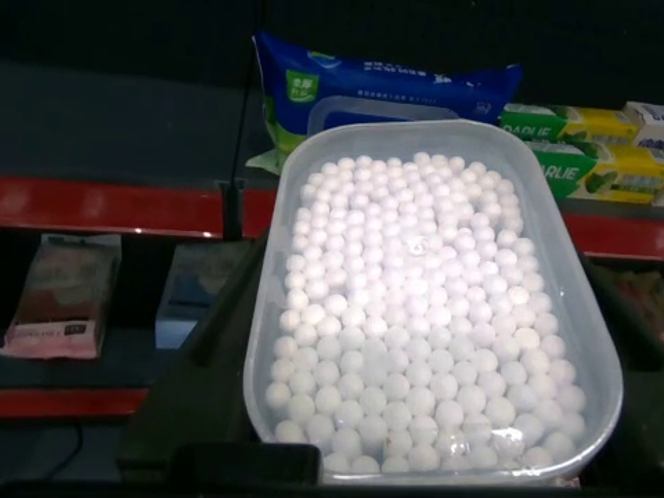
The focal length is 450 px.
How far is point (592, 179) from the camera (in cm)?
40.6
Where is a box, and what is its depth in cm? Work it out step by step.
Position in the image: (620, 173)
Edges: (598, 197), (601, 144)
Size in pixels = √((601 - 598)² + (197 - 144)²) = 53 px
Real size ≈ 4.9 cm
Distance from the camera = focal length · real size / size in pixels = 450 · 4.9 / 53 = 41.6 cm
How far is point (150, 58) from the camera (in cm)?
45.1
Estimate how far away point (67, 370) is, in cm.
65.6
